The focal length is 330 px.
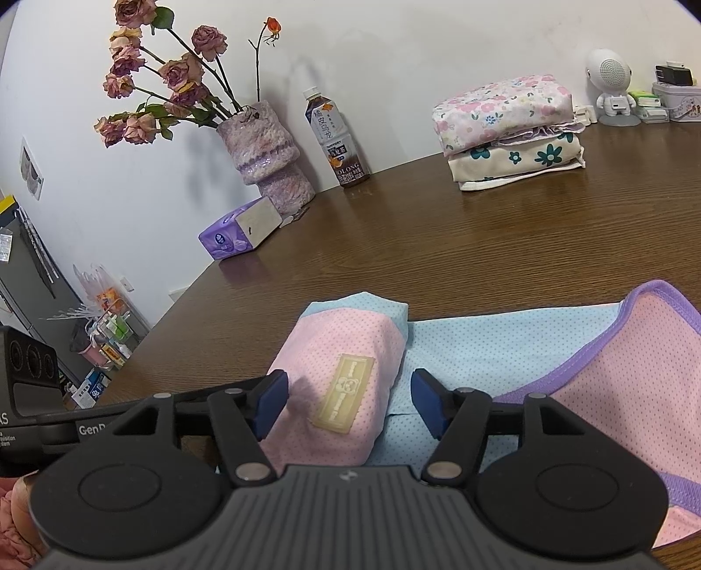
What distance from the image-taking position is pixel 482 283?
231mm

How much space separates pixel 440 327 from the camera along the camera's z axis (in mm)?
205

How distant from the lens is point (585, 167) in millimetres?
290

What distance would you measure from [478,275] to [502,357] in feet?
0.287

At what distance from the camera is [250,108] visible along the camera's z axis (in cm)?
53.7

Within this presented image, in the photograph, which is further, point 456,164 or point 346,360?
point 456,164

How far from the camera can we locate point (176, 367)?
0.353 meters

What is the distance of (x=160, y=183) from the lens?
89.0 centimetres

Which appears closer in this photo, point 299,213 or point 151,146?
point 299,213

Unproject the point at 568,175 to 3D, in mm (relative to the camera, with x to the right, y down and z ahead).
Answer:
(249, -138, 295)

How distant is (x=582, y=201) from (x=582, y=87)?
0.361 metres

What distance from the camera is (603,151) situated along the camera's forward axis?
0.299 m

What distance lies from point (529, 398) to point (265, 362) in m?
0.233

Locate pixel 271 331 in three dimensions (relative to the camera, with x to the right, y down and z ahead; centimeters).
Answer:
(-7.7, 3.5, 31.4)

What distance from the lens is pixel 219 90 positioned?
55.4 cm

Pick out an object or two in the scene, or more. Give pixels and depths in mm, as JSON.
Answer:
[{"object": "wooden table", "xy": [438, 246], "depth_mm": 300}, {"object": "cream label", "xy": [344, 393], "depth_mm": 158}, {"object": "tea bottle", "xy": [335, 140], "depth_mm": 566}, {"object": "pink-and-blue garment", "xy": [438, 351], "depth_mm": 197}]

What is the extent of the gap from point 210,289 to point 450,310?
1.382ft

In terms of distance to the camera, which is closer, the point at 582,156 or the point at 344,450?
the point at 344,450
